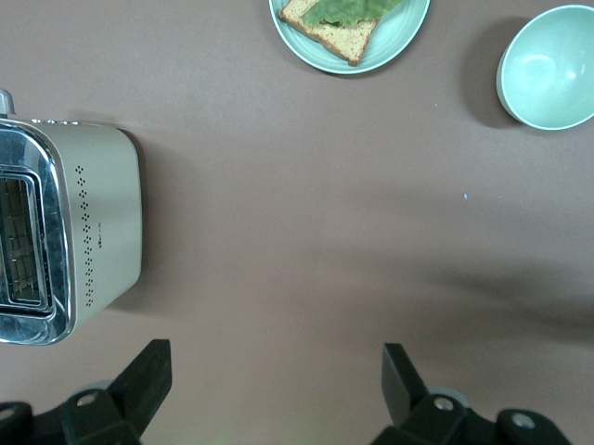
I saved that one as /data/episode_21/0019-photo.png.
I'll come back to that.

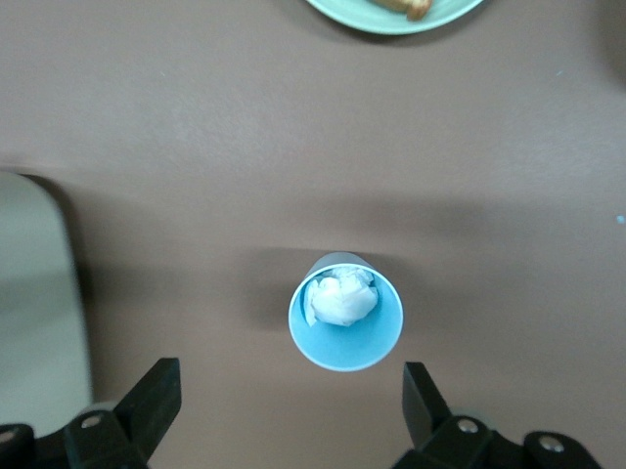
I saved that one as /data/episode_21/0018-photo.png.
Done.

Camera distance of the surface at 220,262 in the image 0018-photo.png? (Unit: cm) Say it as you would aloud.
thirty-three centimetres
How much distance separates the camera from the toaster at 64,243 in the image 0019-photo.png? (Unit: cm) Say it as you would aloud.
thirty-seven centimetres
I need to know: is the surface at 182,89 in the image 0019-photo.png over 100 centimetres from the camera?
nope
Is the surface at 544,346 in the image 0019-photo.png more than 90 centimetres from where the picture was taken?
nope
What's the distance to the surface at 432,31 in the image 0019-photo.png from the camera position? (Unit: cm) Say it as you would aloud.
forty-six centimetres
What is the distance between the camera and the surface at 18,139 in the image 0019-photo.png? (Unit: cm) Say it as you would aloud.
thirty-five centimetres
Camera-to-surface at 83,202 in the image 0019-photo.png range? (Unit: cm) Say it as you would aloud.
thirty-nine centimetres
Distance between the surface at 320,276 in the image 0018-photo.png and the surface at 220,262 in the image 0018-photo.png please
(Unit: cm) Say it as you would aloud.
nine centimetres
